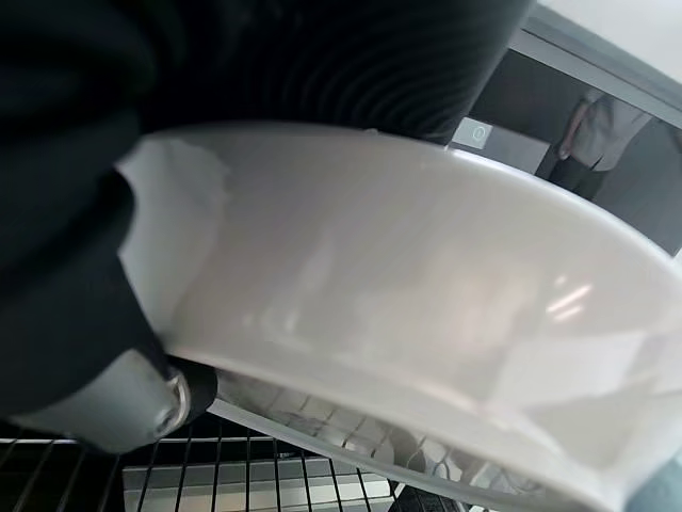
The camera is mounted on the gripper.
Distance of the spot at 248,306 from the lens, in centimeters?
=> Approximately 7.4 centimeters
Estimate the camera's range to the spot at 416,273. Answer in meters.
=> Approximately 0.067 meters
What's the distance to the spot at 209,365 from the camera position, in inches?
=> Approximately 3.3 inches
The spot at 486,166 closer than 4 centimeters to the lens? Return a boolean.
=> False
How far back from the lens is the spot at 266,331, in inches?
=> Approximately 2.9 inches
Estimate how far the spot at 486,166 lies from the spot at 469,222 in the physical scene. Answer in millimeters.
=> Approximately 11 millimeters
